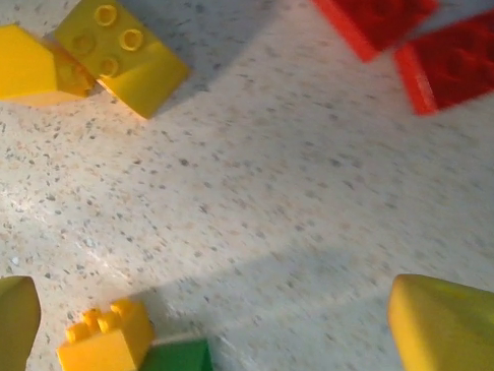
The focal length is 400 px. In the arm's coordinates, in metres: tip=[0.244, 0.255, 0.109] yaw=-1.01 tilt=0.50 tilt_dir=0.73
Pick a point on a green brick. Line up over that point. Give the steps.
Green brick: at (175, 370)
Where the gripper would land: (231, 227)
Gap right in the picture: about -0.024 m
Gap up in the picture: about -0.057 m
Picture right, in the arm's axes = (cos(yaw), sin(yaw)) = (cos(-1.01), sin(-1.01)) = (0.532, -0.847)
Picture up, in the arm's axes = (-sin(yaw), cos(yaw)) = (0.847, 0.532)
Move = gap right * picture right + gap up * picture up = -0.024 * (0.532, -0.847) + (-0.057) * (0.847, 0.532) = (-0.061, -0.010) m
New position = tip + move = (0.244, 0.255) + (-0.061, -0.010) = (0.183, 0.245) m
Distance to move = sqrt((-0.061)^2 + (-0.010)^2) = 0.062 m
Lined up before moving (within 0.02 m)? 0.062 >= 0.02, so no
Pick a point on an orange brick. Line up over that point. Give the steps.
Orange brick: at (106, 342)
Where the gripper would land: (231, 227)
Gap right in the picture: about -0.052 m
Gap up in the picture: about -0.043 m
Picture right, in the arm's axes = (cos(yaw), sin(yaw)) = (cos(-1.01), sin(-1.01)) = (0.532, -0.847)
Picture up, in the arm's axes = (-sin(yaw), cos(yaw)) = (0.847, 0.532)
Move = gap right * picture right + gap up * picture up = -0.052 * (0.532, -0.847) + (-0.043) * (0.847, 0.532) = (-0.064, 0.021) m
New position = tip + move = (0.244, 0.255) + (-0.064, 0.021) = (0.180, 0.276) m
Distance to move = sqrt((-0.064)^2 + 0.021^2) = 0.067 m
Lined up before moving (within 0.02 m)? 0.067 >= 0.02, so no
